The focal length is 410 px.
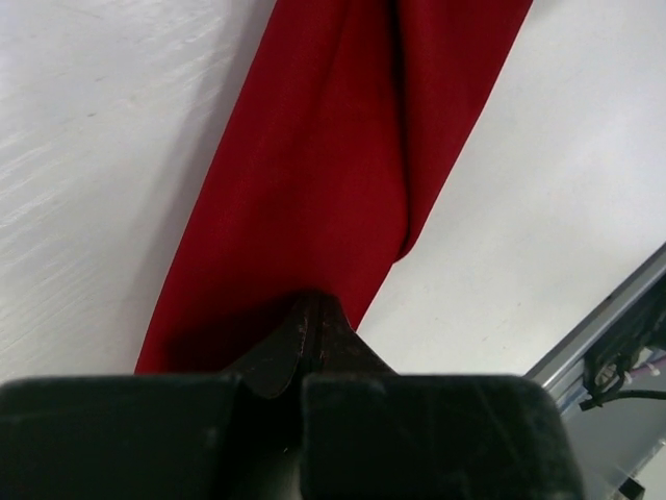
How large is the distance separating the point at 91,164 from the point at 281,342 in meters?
0.064

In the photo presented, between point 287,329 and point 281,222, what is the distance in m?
0.039

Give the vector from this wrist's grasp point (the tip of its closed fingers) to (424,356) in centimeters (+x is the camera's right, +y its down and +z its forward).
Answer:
(5.2, 3.7, 6.4)

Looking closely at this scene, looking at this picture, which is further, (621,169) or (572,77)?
(621,169)

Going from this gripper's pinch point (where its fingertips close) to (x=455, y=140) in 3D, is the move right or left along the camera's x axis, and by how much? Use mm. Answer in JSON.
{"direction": "right", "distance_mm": 51}

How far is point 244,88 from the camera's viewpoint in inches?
4.30

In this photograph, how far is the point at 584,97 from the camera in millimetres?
195

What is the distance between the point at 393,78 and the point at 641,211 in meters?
0.252

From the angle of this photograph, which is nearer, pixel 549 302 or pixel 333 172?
pixel 333 172

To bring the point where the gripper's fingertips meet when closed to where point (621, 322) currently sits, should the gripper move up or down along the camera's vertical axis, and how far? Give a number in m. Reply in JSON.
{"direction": "down", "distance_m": 0.040}

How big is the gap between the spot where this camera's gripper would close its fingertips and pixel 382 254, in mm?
30

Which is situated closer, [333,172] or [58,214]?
[58,214]

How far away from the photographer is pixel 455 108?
0.482ft

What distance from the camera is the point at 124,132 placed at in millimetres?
100

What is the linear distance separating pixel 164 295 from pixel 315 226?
0.052 meters

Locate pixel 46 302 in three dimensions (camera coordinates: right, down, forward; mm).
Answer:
(-77, 12, 107)

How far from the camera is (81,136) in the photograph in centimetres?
9.6

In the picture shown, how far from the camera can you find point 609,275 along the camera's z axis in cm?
30.1

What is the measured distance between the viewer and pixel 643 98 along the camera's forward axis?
22.3 cm

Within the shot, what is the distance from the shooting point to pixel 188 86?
10.4cm

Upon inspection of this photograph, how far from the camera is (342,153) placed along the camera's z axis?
0.133 metres

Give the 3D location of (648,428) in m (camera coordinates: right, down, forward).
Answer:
(0.469, 0.259, 0.604)

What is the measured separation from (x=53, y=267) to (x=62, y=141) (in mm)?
33

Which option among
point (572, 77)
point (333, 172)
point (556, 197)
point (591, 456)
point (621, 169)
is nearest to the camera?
point (333, 172)

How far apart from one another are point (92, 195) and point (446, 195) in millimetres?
129

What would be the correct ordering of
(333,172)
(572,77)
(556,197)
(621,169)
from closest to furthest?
(333,172) < (572,77) < (556,197) < (621,169)

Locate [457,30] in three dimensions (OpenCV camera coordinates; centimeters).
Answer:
(4.1, -7.6, 13.6)
